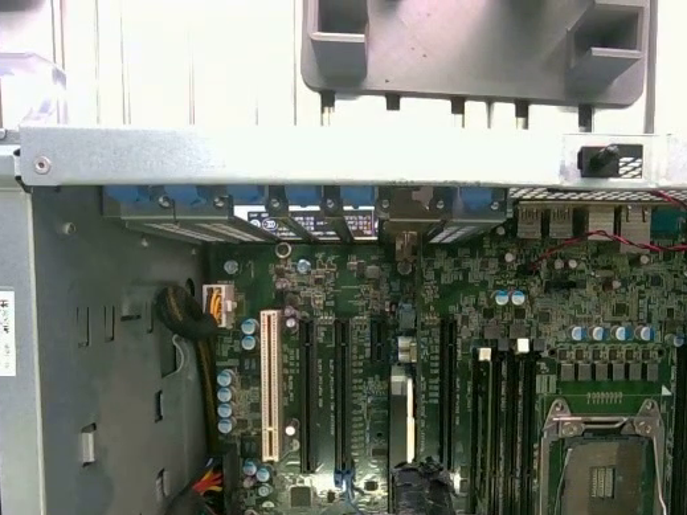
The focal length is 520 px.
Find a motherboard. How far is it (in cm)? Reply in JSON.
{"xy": [506, 356], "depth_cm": 29.6}
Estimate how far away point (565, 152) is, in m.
0.154
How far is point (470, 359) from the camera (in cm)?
30.8
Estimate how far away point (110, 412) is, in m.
0.202
